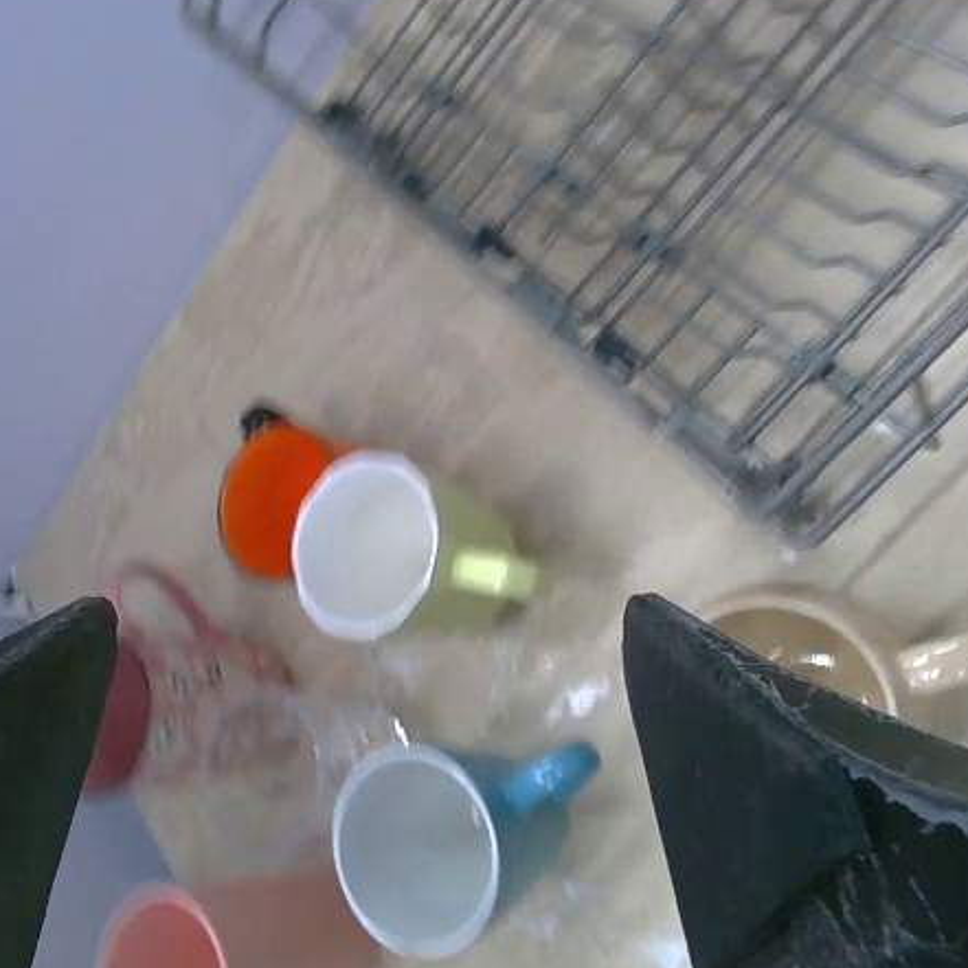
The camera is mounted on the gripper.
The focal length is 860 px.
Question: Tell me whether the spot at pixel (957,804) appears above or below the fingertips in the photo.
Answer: Below.

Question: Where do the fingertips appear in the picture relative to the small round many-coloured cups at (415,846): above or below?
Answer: Above.

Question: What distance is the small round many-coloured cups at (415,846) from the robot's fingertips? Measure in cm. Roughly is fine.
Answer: About 31 cm.

